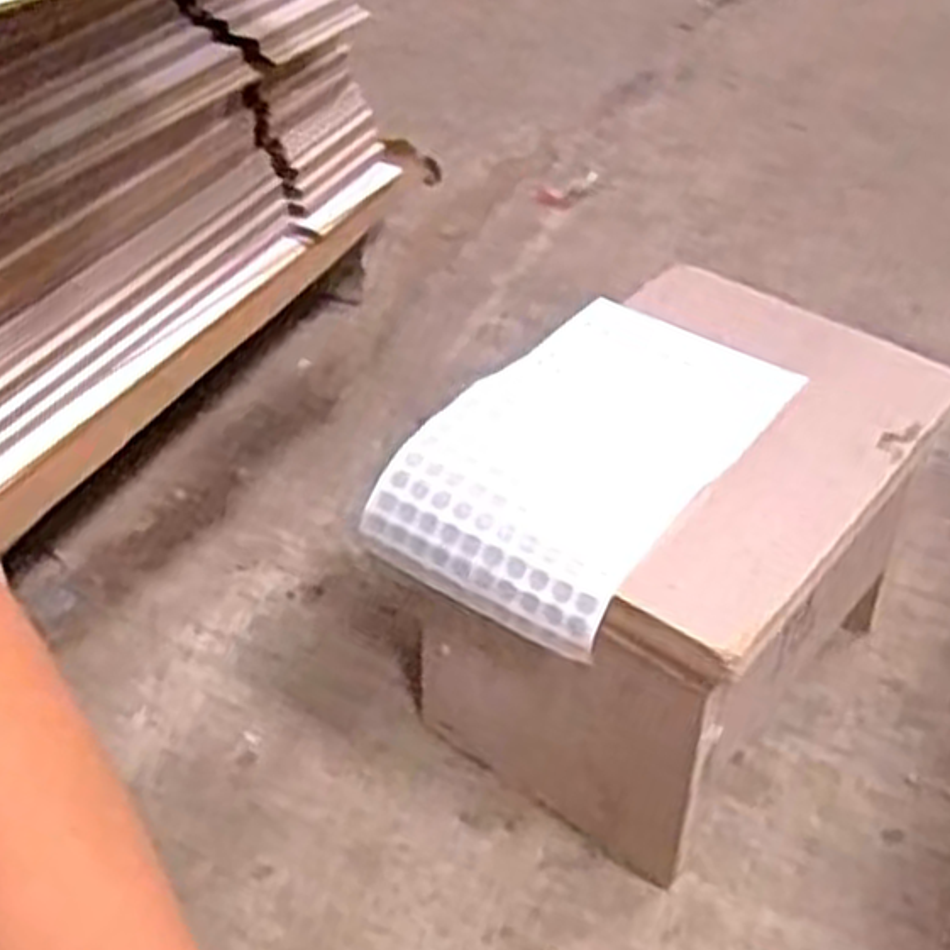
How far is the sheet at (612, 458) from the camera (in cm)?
64.0
